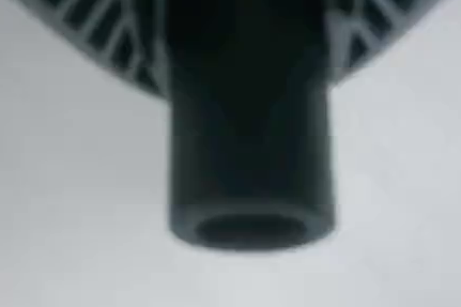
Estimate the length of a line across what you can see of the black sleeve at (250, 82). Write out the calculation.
True size ≈ 2.5 cm
Endpoints: (170, 85), (330, 81)
Size in pixels = √((330 − 170)² + (85 − 81)²) = 160 px
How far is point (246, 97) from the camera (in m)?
0.07
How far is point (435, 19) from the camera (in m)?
0.22
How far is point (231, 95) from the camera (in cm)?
6.8
